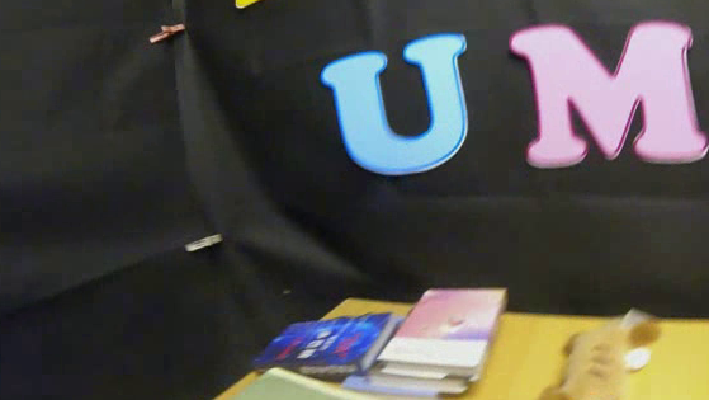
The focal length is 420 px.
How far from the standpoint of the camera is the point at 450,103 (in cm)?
83.2

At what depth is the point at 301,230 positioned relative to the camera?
117.2 cm

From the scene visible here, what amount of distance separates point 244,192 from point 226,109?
0.293m

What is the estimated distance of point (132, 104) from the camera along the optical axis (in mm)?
1112

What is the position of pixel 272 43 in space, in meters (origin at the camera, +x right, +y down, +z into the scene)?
(-0.235, -0.490, 1.051)

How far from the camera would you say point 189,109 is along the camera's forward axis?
1.221 m

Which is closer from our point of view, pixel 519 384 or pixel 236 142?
pixel 519 384

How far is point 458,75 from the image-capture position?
0.808m

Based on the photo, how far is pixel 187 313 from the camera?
1.096 meters

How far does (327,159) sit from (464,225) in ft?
1.281

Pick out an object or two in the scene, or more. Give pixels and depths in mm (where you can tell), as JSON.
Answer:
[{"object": "tan plush toy", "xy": [591, 372], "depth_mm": 466}, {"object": "black cloth wall", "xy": [14, 205]}]

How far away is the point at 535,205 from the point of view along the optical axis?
0.786 metres

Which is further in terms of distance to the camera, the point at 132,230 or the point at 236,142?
the point at 236,142

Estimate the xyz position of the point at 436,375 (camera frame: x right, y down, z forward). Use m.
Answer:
(0.119, 0.300, 0.563)

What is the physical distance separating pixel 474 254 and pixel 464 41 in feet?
1.748

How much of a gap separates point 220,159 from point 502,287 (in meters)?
0.892

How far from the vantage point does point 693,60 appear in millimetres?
540

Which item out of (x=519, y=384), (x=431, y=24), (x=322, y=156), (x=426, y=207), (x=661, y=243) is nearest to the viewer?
(x=519, y=384)
